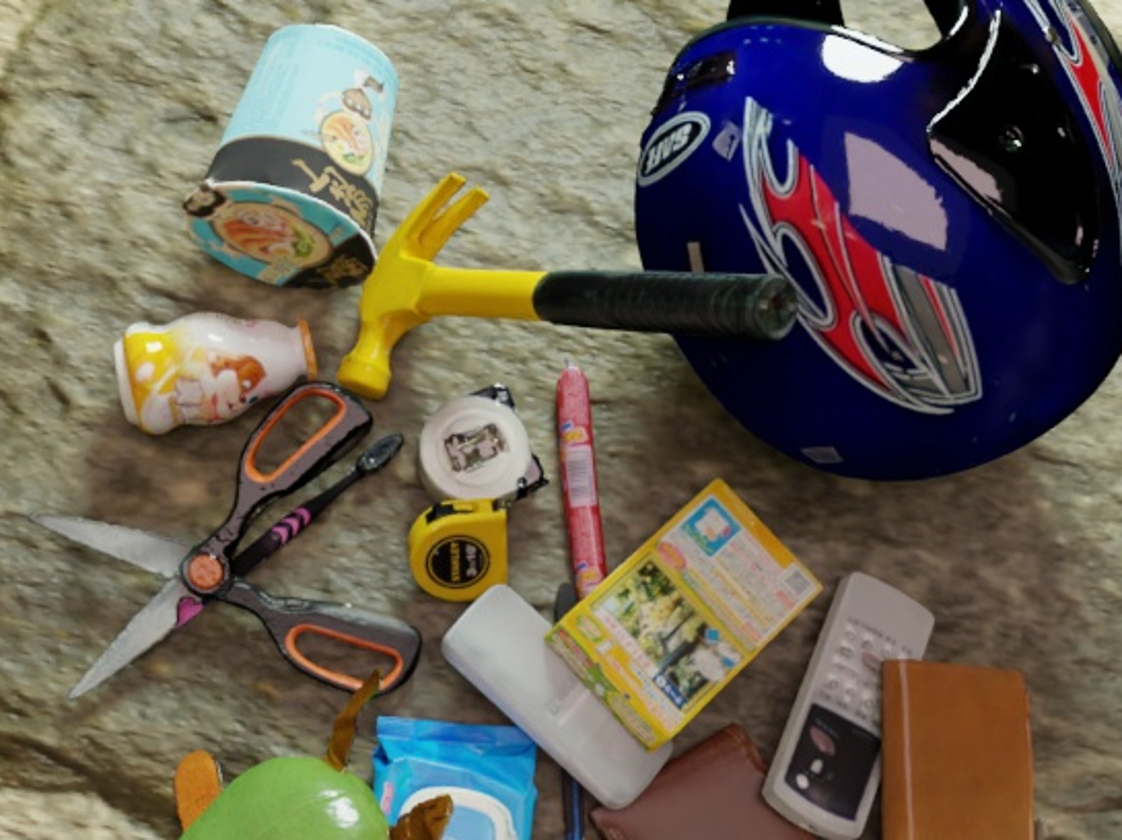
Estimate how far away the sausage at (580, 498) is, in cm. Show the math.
Opposite edges: (568, 365), (589, 593)
Actual size across the line of sight: about 13.0 cm
Size in the image = sqrt((589 - 568)^2 + (593 - 365)^2) = 229 px
Focal length: about 1890 px
Depth = focal length * actual size / size in the image = 1890 * 13.0 / 229 = 107.3 cm
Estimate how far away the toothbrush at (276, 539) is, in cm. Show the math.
Opposite edges: (177, 619), (403, 435)
Actual size across the line of sight: about 16.3 cm
Size in the image = sqrt((403 - 177)^2 + (619 - 435)^2) = 291 px
Depth = focal length * actual size / size in the image = 1890 * 16.3 / 291 = 105.9 cm
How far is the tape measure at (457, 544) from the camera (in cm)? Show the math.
Opposite edges: (457, 500), (457, 601)
Actual size across the line of sight: about 5.6 cm
Size in the image = 601 - 500 = 101 px
Depth = focal length * actual size / size in the image = 1890 * 5.6 / 101 = 104.8 cm
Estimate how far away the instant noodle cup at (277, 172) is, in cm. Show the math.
Opposite edges: (291, 25), (291, 287)
Actual size across the line of sight: about 14.6 cm
Size in the image = 287 - 25 = 262 px
Depth = focal length * actual size / size in the image = 1890 * 14.6 / 262 = 105.3 cm
